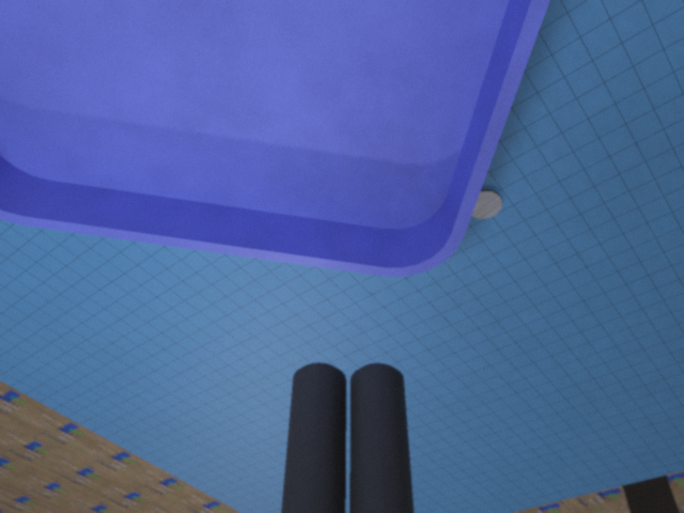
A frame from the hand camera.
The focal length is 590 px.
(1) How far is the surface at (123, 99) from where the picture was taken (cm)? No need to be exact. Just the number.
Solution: 27
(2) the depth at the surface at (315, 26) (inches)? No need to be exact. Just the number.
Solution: 10
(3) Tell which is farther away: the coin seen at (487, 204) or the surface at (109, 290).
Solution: surface at (109, 290)
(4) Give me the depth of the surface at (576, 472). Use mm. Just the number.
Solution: 482
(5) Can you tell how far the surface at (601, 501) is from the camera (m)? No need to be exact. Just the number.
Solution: 2.05
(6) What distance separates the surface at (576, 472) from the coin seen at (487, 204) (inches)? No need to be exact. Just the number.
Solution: 12
